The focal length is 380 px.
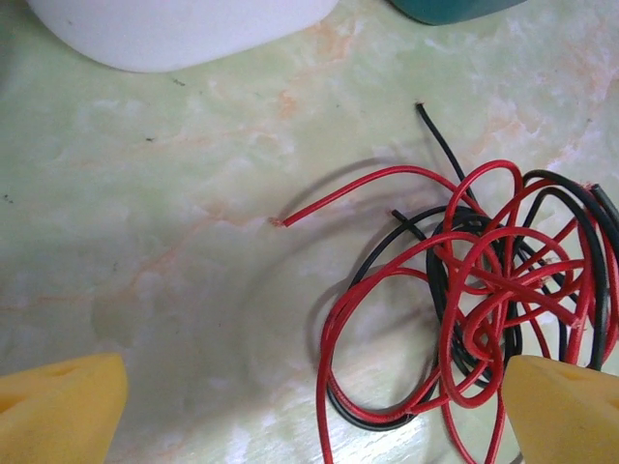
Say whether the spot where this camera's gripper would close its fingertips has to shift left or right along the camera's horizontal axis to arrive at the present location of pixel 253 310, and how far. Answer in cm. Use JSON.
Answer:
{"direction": "left", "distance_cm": 2.4}

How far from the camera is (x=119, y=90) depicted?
0.154 meters

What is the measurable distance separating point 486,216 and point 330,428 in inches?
4.92

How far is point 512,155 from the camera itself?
9.01 inches

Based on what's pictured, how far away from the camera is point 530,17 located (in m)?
0.268

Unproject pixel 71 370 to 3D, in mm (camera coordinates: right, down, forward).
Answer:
(-51, 30, 80)

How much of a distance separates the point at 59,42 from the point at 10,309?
0.343 feet

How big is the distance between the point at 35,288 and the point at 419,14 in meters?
0.228

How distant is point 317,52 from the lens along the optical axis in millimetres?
194

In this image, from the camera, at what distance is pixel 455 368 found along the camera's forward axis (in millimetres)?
180

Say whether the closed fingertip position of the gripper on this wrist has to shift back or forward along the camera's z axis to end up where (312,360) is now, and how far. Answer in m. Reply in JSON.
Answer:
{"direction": "forward", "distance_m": 0.062}

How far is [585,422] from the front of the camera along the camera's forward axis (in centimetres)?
6.8

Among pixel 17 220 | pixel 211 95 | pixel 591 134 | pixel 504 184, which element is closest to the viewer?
pixel 17 220

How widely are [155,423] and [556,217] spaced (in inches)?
9.43

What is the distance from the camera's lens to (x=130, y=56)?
140mm

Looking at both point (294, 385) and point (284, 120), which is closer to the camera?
point (294, 385)

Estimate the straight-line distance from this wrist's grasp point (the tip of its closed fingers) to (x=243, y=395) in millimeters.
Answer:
65

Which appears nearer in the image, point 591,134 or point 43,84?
point 43,84

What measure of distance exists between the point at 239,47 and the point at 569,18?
26.9 centimetres

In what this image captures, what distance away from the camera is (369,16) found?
21.3 cm

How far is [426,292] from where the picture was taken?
0.184 m

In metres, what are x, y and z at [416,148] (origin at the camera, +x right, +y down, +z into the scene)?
(0.057, -0.045, 0.203)

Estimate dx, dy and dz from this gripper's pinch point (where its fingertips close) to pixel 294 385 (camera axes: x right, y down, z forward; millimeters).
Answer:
(-7, 32, 57)

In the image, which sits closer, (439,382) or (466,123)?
(439,382)

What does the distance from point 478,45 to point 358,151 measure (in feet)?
0.413

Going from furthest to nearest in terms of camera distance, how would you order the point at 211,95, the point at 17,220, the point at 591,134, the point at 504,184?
the point at 591,134 > the point at 504,184 > the point at 211,95 > the point at 17,220

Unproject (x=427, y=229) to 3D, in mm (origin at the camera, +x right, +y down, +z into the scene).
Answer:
(60, -1, 194)
